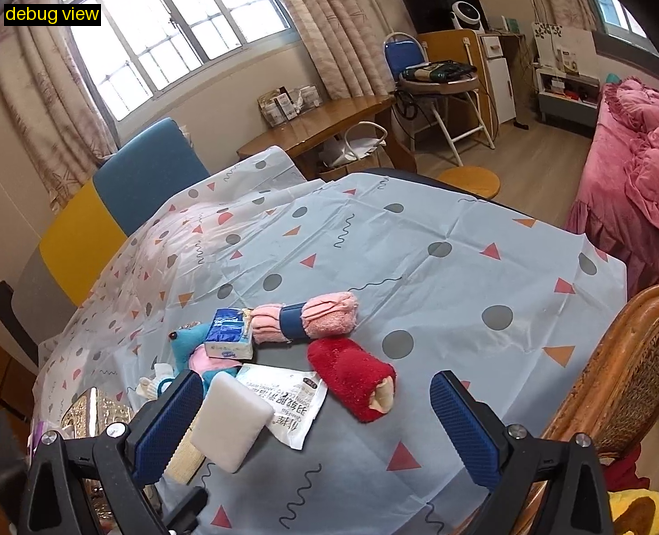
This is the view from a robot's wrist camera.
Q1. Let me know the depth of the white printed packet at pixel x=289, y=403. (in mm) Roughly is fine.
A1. 224 mm

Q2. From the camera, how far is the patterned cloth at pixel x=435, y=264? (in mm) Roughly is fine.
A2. 312 mm

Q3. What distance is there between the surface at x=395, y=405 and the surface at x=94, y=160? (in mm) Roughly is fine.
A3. 1289 mm

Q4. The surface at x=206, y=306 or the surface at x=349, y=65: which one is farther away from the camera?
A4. the surface at x=349, y=65

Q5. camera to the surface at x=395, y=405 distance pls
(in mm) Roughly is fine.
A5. 216 mm

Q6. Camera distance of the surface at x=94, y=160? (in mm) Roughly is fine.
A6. 764 mm

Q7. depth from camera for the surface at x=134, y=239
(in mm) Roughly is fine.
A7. 731 mm

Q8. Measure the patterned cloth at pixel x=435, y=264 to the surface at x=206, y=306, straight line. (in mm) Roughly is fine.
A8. 357 mm

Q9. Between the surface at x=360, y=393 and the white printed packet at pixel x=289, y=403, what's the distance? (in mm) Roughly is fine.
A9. 68 mm

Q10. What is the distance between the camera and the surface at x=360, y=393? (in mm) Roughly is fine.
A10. 202 mm

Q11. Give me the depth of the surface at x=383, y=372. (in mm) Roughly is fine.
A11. 211 mm

